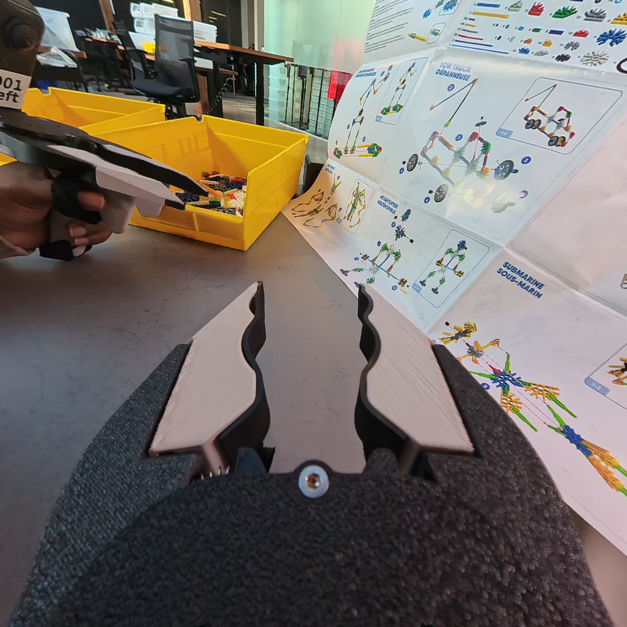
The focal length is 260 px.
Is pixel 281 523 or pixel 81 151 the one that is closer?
pixel 281 523

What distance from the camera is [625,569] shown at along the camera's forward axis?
154mm

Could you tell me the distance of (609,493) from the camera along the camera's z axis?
0.159m

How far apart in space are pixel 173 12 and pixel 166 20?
1634mm

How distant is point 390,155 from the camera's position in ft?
1.105

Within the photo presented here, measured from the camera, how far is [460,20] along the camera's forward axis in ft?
0.904

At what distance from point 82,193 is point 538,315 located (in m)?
0.403

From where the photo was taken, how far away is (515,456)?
0.060m

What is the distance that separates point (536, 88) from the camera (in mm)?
235

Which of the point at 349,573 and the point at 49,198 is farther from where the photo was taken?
the point at 49,198

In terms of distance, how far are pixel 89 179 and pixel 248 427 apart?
0.837ft

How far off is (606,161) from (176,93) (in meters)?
3.795

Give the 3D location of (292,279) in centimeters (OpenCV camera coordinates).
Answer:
(-2.6, -4.3, 32.6)

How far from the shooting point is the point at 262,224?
1.264 ft

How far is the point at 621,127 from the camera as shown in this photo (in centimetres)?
20.3

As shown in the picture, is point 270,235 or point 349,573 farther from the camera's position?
point 270,235

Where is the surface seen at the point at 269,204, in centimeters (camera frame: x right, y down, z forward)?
(-6.5, -16.0, 38.5)

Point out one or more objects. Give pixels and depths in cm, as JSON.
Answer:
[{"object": "bin", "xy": [271, 190], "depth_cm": 37.3}, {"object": "large folded instruction sheet", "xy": [475, 203], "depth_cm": 26.0}]
